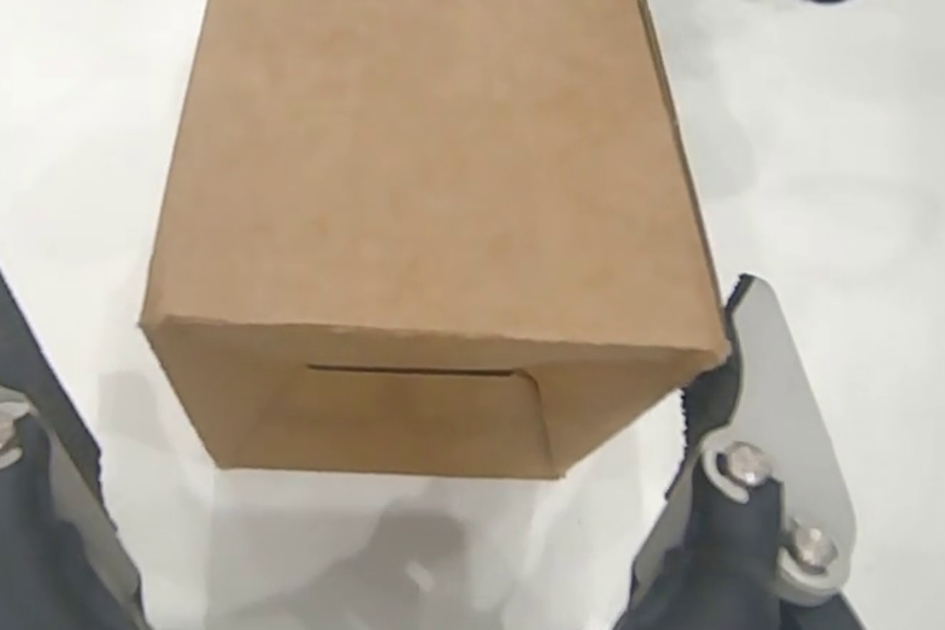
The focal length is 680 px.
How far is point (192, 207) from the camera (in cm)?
9.4
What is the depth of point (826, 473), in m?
0.084
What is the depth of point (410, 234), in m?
0.093
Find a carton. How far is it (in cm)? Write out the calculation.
Position in the image: (422, 197)
Opposite edges: (167, 181), (696, 200)
Span in the image = √((696 − 167)² + (200 − 181)²) = 529 px
Real span ≈ 7.7 cm
Distance = focal length × real span ÷ span in the image = 680 × 7.7 ÷ 529 = 9.9 cm
